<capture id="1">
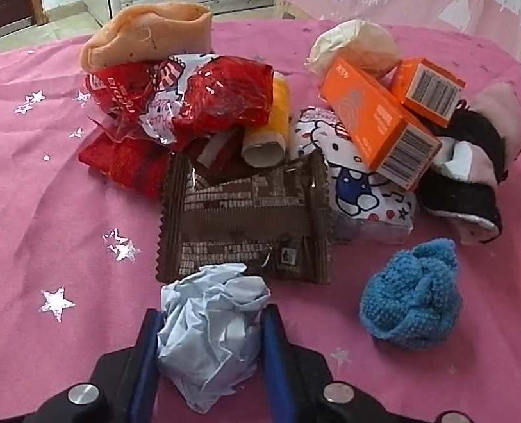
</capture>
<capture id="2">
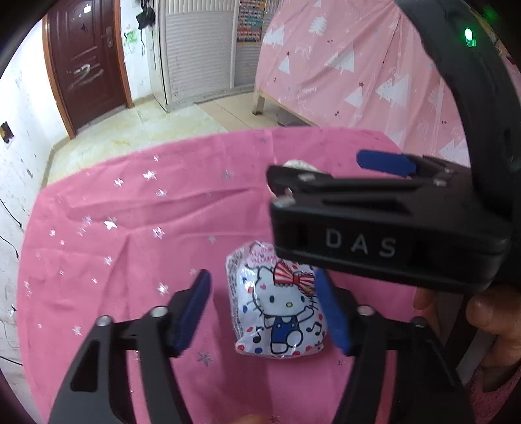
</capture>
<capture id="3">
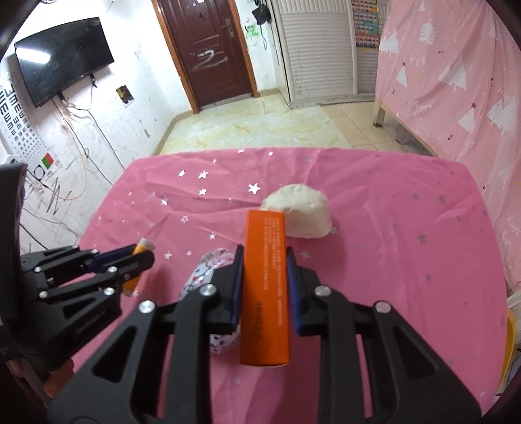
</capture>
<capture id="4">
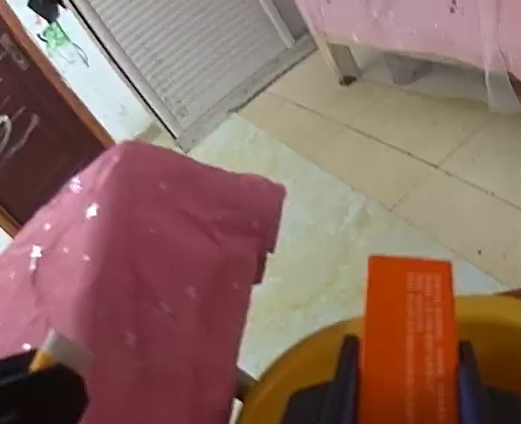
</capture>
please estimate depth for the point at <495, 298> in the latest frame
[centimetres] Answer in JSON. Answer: {"result_cm": 21.0}
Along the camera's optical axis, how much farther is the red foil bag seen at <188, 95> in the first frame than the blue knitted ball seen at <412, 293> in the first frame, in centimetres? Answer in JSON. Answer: {"result_cm": 2.1}
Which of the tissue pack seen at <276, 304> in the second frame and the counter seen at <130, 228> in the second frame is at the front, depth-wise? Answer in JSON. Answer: {"result": "tissue pack"}
